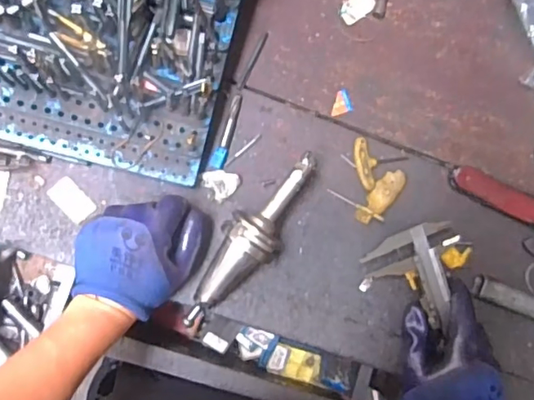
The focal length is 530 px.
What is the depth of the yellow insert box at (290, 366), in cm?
66.9
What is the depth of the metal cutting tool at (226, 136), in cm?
56.6
